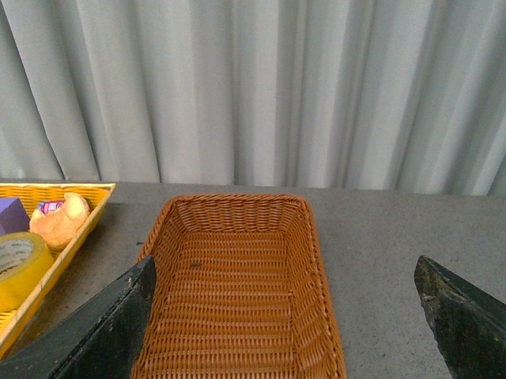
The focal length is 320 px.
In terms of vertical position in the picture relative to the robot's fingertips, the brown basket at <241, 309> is further down.
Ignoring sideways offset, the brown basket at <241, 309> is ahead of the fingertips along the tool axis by 20.1 centimeters.
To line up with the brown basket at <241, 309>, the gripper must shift left.
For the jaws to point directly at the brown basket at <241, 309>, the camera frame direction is down.
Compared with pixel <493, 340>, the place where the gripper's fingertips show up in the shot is higher.
